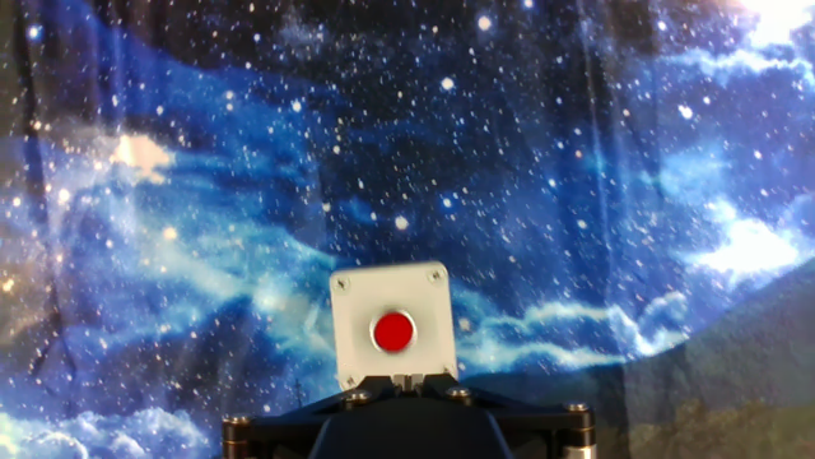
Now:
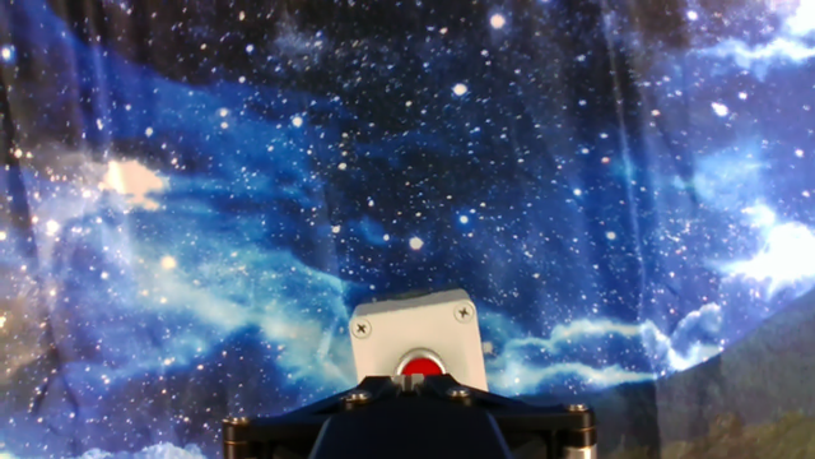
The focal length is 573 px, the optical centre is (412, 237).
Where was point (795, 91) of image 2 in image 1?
[754, 98]
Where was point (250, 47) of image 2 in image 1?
[257, 36]
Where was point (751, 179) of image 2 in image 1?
[714, 177]
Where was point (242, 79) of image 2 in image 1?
[248, 65]
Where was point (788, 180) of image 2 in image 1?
[748, 179]
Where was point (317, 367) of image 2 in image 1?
[304, 338]
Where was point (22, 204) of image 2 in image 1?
[37, 173]
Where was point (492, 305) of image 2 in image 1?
[469, 284]
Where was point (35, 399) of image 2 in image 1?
[35, 361]
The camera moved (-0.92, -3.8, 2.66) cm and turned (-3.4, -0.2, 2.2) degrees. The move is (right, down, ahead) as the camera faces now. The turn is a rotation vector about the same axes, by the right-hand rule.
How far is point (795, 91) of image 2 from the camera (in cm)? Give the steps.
Same point in image 1: (754, 98)
Lens distortion: small
Corrected for the turn = (754, 98) rotated by (3.4, 0.2, -2.2) degrees = (756, 48)
Disparity in y = 48 - 91 = -43 px
Pixels from centre = 48 - 237 = -189 px
Depth = (focal length · move down - pixels from centre · move ahead) / disparity = (573 · (-3.8) - (-189) · 2.66) / (-43) = (-2177.4 - (-502.74)) / (-43) = -1674.66 / (-43) = 38.9 cm
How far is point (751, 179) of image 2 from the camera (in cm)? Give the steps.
Same point in image 1: (714, 177)
Lens distortion: small
Corrected for the turn = (714, 177) rotated by (3.4, 0.2, -2.2) degrees = (716, 130)
Disparity in y = 130 - 179 = -49 px
Pixels from centre = 130 - 237 = -107 px
Depth = (focal length · move down - pixels from centre · move ahead) / disparity = (573 · (-3.8) - (-107) · 2.66) / (-49) = (-2177.4 - (-284.62)) / (-49) = -1892.78 / (-49) = 38.6 cm
